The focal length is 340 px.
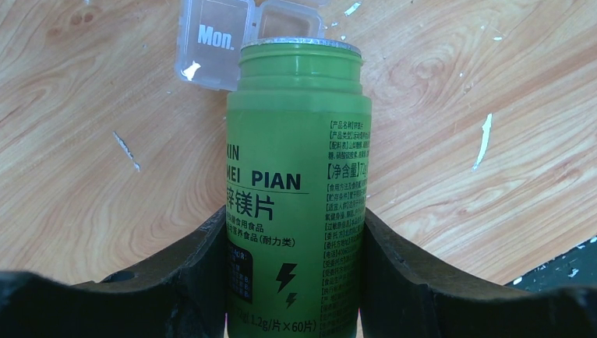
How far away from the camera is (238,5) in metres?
0.135

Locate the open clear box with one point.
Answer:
[216, 33]

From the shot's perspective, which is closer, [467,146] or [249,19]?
[249,19]

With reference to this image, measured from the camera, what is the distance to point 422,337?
0.068 metres

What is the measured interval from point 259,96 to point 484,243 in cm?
19.5

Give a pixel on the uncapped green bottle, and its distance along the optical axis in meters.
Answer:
(294, 139), 0.095 meters

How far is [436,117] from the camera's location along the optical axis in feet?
0.607

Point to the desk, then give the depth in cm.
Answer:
[56, 139], 16.5 cm

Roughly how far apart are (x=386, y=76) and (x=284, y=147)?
0.334 ft

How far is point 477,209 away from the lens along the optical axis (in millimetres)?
210

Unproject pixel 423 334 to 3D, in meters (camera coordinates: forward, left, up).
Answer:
(0.067, -0.025, -0.033)

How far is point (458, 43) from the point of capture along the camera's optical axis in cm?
17.3

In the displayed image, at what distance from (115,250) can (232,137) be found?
131mm

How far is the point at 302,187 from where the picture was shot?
9.7cm

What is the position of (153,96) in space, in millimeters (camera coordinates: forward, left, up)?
(164, 70, 35)

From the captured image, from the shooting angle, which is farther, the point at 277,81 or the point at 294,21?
the point at 294,21

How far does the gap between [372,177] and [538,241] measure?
0.132 m

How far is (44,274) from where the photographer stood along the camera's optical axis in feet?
0.622

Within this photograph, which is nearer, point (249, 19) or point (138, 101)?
point (249, 19)

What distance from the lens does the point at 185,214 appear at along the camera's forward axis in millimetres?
187
